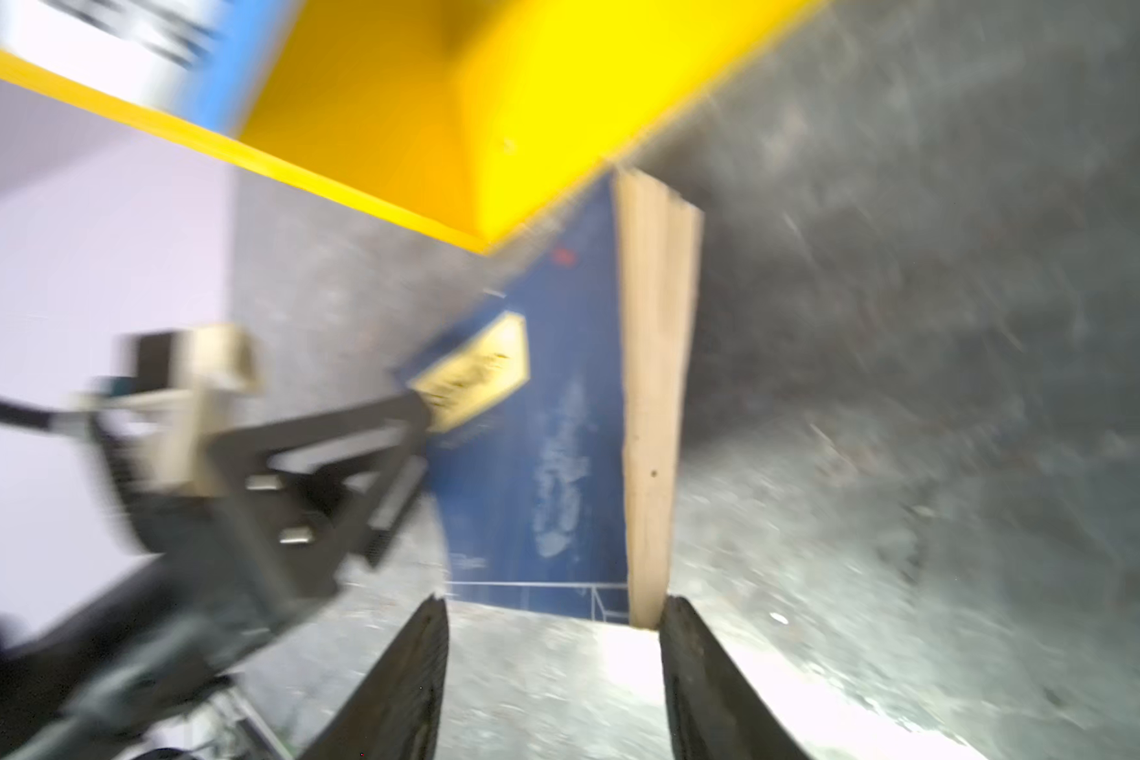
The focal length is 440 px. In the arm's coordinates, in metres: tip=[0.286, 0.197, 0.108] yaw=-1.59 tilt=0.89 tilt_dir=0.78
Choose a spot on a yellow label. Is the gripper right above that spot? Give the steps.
Yellow label: at (478, 374)
Spot straight below the gripper: (713, 538)
Offset right in the image ≈ -0.124 m
Offset up in the image ≈ 0.067 m
Image right, in the arm's axes = (cos(yaw), sin(yaw)) = (cos(-1.59), sin(-1.59)) = (-0.019, -1.000)
Image up, in the arm's axes = (-sin(yaw), cos(yaw)) = (1.000, -0.019)
Move = offset right × image right + offset up × image up = -0.124 × (-0.019, -1.000) + 0.067 × (1.000, -0.019) = (0.069, 0.123) m
New position = tip + move = (0.286, 0.197) + (0.069, 0.123) = (0.355, 0.320) m
Length of the move = √(0.069² + 0.123²) = 0.141 m
Lined up (within 0.02 m)? 0.141 ≥ 0.02, so no
